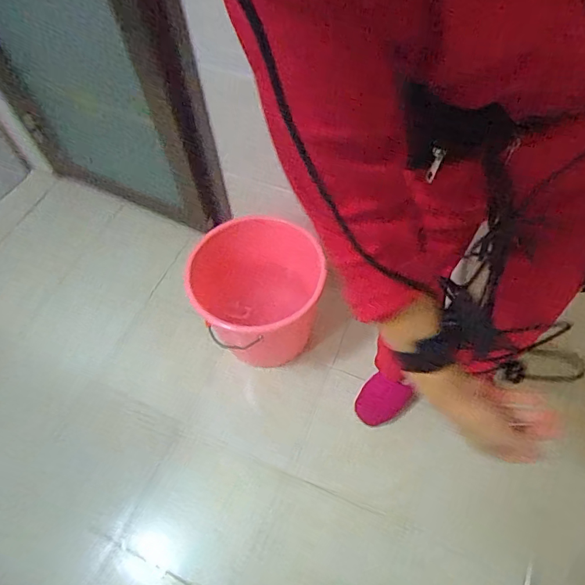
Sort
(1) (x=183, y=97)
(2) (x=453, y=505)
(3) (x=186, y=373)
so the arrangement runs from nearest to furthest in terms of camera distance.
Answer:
(2) (x=453, y=505), (1) (x=183, y=97), (3) (x=186, y=373)

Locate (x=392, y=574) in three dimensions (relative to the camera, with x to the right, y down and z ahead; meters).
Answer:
(0.211, 0.596, 0.891)

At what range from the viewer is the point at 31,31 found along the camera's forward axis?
714 millimetres

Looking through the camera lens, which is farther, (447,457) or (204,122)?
(204,122)

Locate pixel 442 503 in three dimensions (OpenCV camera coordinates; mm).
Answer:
(334, 471, 944)

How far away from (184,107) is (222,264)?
1.287 ft

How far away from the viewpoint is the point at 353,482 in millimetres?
1000

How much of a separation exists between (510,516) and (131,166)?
1148mm

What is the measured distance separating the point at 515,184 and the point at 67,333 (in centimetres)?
106.4

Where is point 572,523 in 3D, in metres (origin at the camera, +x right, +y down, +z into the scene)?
(0.587, 0.486, 0.887)

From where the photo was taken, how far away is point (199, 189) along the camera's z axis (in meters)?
1.206

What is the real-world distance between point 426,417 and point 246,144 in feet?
2.646

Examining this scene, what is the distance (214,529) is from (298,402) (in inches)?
13.83

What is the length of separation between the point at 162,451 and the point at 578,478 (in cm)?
95.9

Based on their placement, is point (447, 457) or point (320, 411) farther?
point (320, 411)

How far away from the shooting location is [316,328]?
3.871 feet

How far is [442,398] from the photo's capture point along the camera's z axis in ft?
1.352

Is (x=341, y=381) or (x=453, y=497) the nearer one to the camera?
(x=453, y=497)

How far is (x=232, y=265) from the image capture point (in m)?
1.081

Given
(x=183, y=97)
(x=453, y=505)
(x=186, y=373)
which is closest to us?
(x=453, y=505)

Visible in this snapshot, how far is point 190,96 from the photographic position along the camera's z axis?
3.473 feet

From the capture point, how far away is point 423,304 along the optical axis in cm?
38.9

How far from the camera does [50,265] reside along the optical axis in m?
1.186
